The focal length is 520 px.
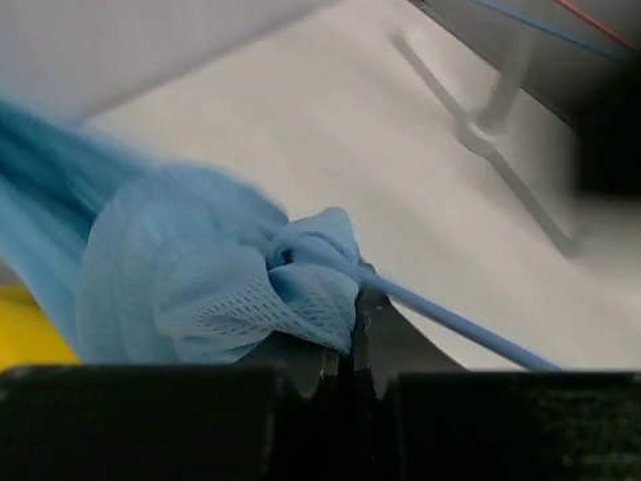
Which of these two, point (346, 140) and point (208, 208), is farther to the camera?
point (346, 140)

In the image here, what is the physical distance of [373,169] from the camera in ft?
1.910

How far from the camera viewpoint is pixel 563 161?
1.959 ft

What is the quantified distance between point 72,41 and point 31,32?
0.038 meters

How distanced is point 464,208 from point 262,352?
50.7 cm

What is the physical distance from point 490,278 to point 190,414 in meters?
0.523

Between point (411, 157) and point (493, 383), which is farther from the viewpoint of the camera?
point (411, 157)

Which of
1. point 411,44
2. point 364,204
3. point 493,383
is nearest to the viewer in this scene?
point 493,383

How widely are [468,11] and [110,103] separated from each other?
50.7cm

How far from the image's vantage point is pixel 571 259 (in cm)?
53.5

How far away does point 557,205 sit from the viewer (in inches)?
21.72

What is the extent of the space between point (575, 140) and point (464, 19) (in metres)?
0.255

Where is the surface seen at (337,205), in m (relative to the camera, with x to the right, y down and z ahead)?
(0.019, -0.038, 0.559)

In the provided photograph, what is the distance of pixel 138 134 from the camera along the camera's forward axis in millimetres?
595

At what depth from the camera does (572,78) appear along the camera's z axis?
2.173 ft

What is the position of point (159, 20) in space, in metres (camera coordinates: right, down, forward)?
(-0.175, -0.239, 0.559)

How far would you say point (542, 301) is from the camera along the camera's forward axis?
511mm

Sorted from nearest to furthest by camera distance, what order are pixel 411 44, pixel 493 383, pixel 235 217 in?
1. pixel 493 383
2. pixel 235 217
3. pixel 411 44

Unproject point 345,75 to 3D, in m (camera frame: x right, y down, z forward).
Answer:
(0.033, -0.212, 0.652)

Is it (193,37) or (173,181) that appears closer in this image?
(173,181)

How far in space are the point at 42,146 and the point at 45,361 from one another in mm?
211

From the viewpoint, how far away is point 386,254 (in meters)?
0.532

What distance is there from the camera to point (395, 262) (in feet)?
1.731
